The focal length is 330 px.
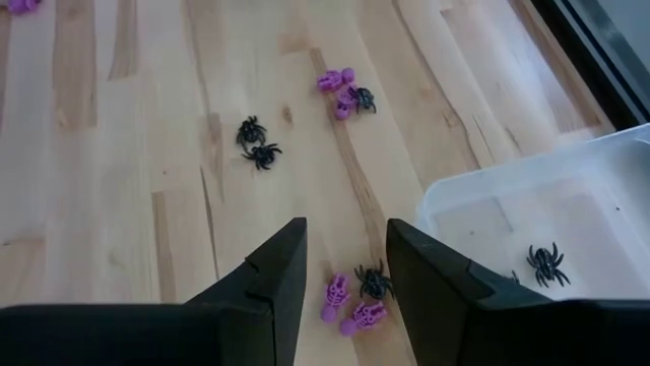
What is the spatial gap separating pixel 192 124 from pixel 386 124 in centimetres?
17.4

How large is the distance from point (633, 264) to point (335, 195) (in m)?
0.227

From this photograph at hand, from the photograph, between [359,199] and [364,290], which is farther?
[359,199]

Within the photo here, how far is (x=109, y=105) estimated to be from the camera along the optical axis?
30.7 centimetres

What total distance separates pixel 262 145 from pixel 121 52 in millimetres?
185

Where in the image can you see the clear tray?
[508, 207]

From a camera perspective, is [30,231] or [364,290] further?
[30,231]

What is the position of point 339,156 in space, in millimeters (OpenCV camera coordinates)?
(15, -21, 283)

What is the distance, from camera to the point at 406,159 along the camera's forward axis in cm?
28.0

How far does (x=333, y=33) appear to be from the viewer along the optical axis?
331 mm

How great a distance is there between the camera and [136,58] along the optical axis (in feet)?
1.067

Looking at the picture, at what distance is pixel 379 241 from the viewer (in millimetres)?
256

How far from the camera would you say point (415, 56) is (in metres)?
0.318

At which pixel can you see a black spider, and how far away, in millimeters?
(545,261), 244 millimeters

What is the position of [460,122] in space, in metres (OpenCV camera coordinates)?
(0.122, -0.052, 0.291)

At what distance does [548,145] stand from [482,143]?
57mm

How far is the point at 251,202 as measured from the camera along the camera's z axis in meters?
0.270

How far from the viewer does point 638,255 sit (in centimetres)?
24.4

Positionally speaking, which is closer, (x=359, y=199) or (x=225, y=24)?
(x=359, y=199)
